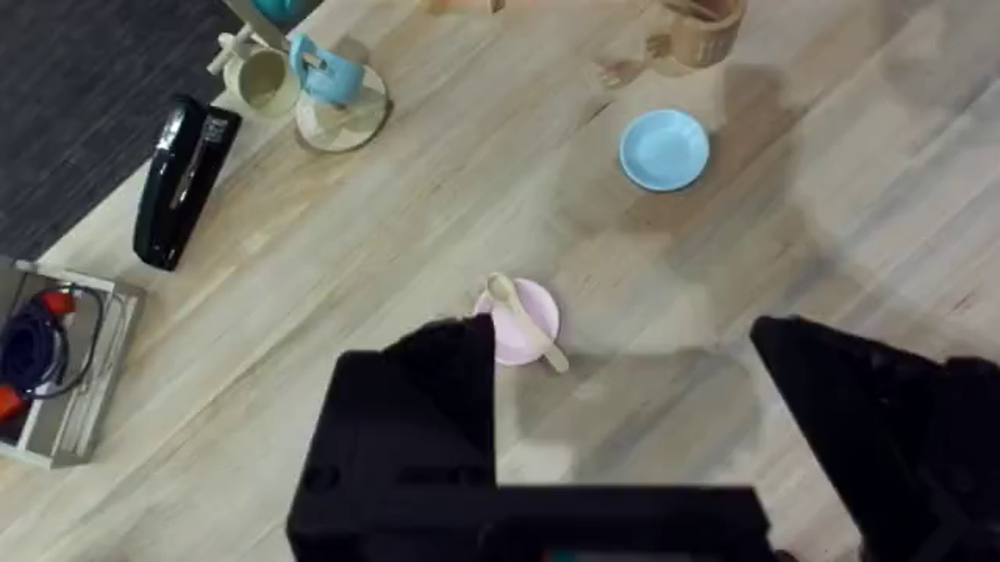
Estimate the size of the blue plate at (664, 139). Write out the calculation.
Real size ≈ 7.7 cm
Opposite edges: (621, 150), (708, 150)
Apparent size = 708 - 621 = 87 px
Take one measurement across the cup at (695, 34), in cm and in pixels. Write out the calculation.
Real size ≈ 5.7 cm
Opposite edges: (669, 34), (736, 34)
Apparent size = 736 - 669 = 67 px
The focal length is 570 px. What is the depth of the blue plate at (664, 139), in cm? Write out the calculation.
Distance from the camera = focal length · real size / apparent size = 570 · 7.7 / 87 = 50.4 cm
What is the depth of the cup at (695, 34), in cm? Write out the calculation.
Distance from the camera = focal length · real size / apparent size = 570 · 5.7 / 67 = 48.5 cm
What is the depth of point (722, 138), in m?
0.522
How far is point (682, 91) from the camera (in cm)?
53.8
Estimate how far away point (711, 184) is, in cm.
51.6
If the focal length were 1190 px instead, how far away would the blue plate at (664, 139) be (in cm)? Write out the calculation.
Distance from the camera = focal length · real size / apparent size = 1190 · 7.7 / 87 = 105.3 cm
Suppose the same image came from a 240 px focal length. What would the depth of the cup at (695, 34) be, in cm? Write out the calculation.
Distance from the camera = focal length · real size / apparent size = 240 · 5.7 / 67 = 20.4 cm
